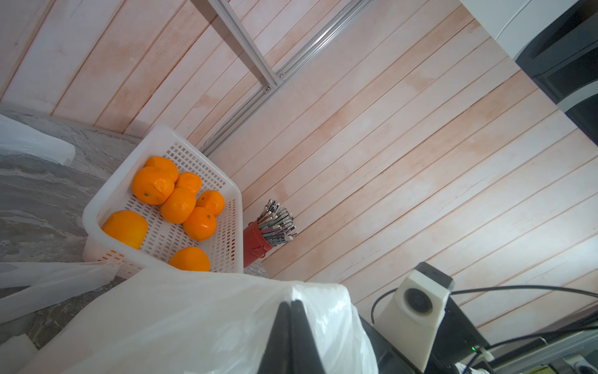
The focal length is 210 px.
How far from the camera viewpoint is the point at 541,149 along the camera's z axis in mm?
563

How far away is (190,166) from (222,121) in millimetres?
250

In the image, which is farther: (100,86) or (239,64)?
(239,64)

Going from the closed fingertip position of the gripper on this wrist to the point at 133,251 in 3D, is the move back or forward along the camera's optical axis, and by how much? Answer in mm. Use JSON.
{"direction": "forward", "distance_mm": 174}

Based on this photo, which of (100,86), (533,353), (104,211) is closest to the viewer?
(104,211)

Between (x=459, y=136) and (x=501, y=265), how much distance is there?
1.174 feet

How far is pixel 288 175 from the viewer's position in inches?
28.66

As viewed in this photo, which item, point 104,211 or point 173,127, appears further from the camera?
point 173,127

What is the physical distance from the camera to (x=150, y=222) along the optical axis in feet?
1.415

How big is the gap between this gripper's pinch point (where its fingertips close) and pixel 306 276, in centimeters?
65.9

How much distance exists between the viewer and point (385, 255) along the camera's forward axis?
0.656m

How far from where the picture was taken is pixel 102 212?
0.281m

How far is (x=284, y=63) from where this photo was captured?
2.270 ft

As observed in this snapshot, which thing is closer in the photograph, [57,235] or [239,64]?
[57,235]

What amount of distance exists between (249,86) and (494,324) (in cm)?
98.5

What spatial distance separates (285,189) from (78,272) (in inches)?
21.10

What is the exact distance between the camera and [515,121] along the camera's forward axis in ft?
1.891

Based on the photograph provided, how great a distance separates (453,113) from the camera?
61.3 cm

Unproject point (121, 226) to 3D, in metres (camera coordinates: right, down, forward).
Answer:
(-0.254, 0.048, 0.308)

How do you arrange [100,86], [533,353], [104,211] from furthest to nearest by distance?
1. [533,353]
2. [100,86]
3. [104,211]

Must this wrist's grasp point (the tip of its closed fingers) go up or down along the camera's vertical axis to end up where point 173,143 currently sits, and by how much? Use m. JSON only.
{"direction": "up", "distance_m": 0.161}

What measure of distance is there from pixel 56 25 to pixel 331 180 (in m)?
0.654

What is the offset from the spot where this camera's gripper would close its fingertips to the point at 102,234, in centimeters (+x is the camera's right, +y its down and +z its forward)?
(-23.1, -0.2, 15.7)

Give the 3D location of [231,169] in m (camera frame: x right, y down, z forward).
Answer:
(-0.230, -0.076, 0.779)

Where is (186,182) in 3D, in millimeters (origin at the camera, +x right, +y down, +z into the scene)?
(-253, -20, 494)

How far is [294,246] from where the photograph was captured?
72.4 cm

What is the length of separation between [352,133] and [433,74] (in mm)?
279
